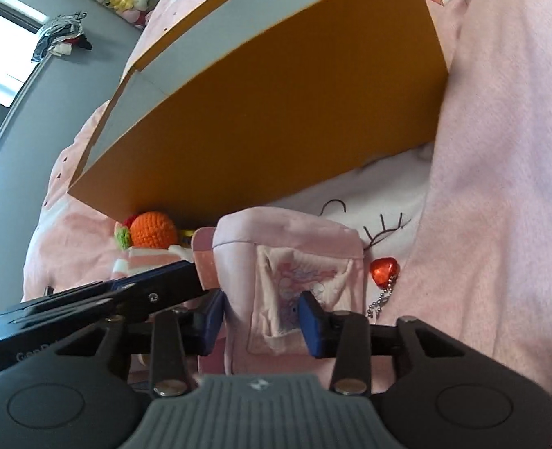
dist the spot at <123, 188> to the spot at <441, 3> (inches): 12.5
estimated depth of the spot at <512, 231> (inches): 4.2
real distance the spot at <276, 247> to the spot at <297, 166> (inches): 3.7
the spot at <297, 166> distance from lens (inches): 8.6
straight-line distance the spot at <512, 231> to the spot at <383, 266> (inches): 3.5
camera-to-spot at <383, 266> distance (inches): 7.3
